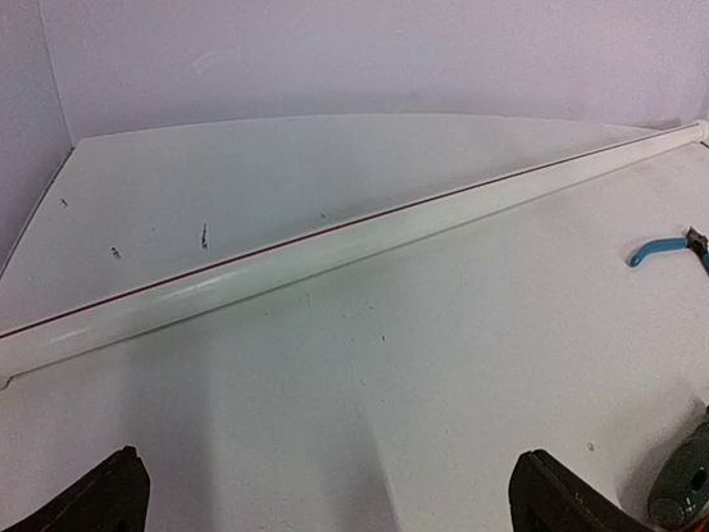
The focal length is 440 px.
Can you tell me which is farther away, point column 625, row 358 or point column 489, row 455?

I think point column 625, row 358.

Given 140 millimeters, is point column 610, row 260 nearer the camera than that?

Nope.

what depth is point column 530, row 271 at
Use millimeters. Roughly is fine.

275 millimeters, roughly.

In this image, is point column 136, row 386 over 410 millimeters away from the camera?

Nope.

